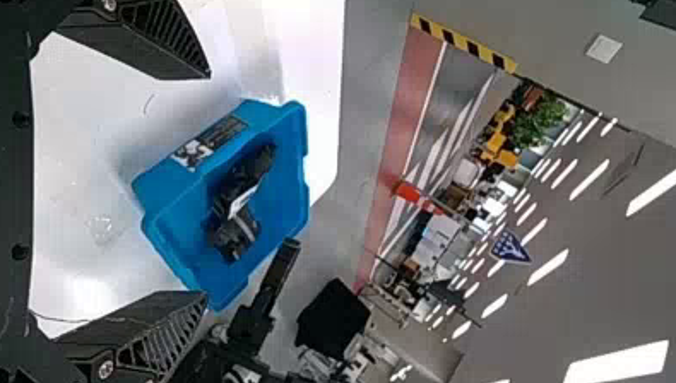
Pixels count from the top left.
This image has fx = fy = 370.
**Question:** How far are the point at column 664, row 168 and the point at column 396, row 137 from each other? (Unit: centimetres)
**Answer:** The point at column 664, row 168 and the point at column 396, row 137 are 322.5cm apart.

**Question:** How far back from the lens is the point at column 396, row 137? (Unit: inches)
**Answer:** Along the camera's viewing axis, the point at column 396, row 137 is 153.7in out.

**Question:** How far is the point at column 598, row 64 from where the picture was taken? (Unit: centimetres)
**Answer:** Seen from the camera, the point at column 598, row 64 lies at a depth of 200.3cm.

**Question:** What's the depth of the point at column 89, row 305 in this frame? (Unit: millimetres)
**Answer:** In this image, the depth of the point at column 89, row 305 is roughly 466mm.

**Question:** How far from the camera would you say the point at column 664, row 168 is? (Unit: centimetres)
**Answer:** The camera is separated from the point at column 664, row 168 by 420.6cm.

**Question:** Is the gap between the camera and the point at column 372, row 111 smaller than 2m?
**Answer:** no

